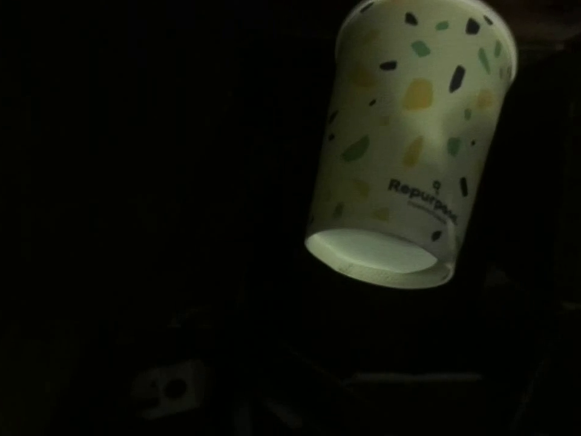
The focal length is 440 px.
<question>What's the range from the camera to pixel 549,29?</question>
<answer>I'd say 7.7 in.</answer>
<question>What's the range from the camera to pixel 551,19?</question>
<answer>I'd say 7.5 in.</answer>
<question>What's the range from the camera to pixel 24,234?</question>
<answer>I'd say 8.6 in.</answer>
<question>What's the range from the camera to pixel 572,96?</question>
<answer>I'd say 7.3 in.</answer>
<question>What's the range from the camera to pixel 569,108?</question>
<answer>I'd say 7.2 in.</answer>
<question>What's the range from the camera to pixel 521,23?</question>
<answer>I'd say 7.7 in.</answer>
